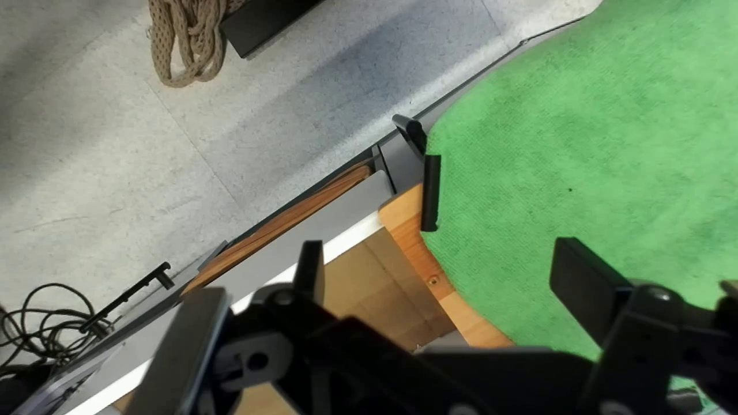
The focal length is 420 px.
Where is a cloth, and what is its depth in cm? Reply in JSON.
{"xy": [585, 144], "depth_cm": 24.3}
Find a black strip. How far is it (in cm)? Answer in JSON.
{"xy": [431, 174], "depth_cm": 24.5}
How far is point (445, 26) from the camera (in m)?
0.749
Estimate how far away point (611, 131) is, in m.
0.242
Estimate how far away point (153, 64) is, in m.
0.804
